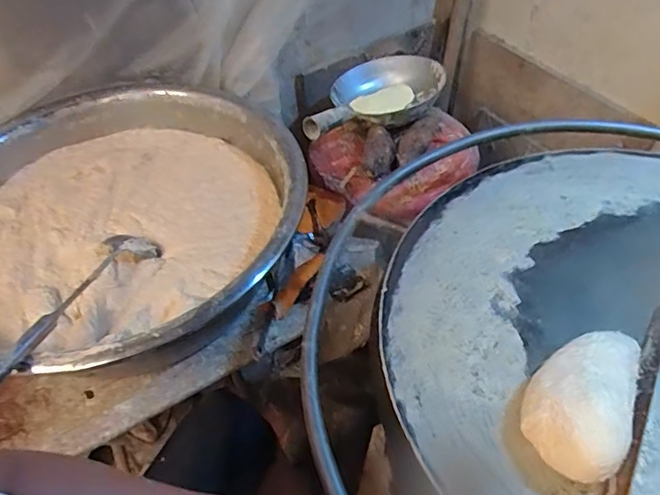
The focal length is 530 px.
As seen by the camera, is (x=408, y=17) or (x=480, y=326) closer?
(x=480, y=326)

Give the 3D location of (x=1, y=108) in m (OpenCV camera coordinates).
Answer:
(-0.633, -0.267, 1.020)

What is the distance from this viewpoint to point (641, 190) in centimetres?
71.7

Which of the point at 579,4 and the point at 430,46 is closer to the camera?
the point at 579,4

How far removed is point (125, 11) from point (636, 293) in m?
0.923

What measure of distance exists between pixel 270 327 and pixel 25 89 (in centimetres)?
66.6

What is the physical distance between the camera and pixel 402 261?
661 mm

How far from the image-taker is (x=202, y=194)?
0.926 metres

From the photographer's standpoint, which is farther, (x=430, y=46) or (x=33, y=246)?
(x=430, y=46)

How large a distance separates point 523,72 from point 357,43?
1.325 feet

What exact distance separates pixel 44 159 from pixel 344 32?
2.249ft

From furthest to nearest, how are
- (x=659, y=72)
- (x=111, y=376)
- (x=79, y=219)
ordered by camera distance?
(x=659, y=72) > (x=79, y=219) > (x=111, y=376)

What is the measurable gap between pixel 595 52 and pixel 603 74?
0.174ft

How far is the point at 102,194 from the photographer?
3.025ft

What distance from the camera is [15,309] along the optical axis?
772 millimetres

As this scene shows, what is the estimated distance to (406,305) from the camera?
0.613 metres

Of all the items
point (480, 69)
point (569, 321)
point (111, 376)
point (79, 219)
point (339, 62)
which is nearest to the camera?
point (569, 321)

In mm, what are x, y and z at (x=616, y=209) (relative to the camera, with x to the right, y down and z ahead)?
(377, -50, 699)

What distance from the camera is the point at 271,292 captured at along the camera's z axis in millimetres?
898

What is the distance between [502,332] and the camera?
584mm

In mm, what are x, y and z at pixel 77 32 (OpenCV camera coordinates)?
(-448, -382, 943)

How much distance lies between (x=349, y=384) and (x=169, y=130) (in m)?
0.825

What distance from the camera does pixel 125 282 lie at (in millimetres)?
794
